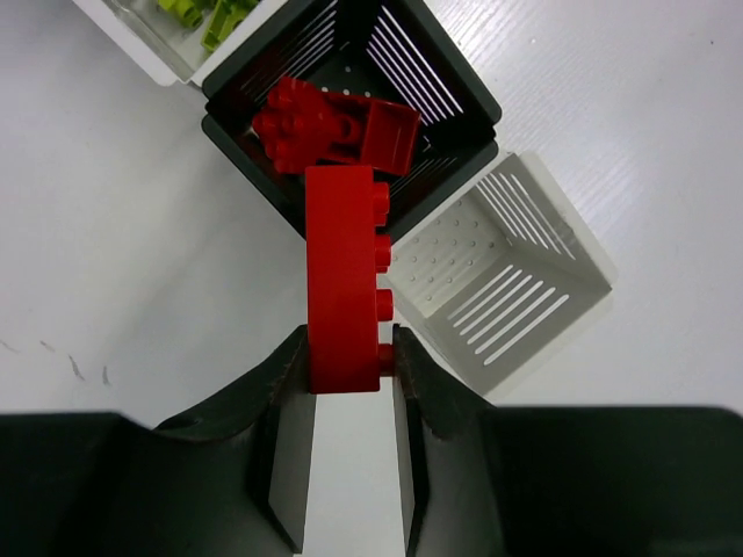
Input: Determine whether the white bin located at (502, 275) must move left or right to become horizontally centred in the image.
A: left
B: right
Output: A
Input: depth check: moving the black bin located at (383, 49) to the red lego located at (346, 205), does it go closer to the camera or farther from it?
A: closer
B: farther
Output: A
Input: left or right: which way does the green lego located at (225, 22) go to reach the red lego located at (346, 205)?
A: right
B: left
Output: A
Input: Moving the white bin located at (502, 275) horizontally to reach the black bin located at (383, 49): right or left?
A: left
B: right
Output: A
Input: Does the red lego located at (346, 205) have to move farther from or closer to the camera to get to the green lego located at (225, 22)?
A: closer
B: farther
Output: B
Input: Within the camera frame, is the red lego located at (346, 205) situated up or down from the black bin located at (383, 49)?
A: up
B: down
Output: B
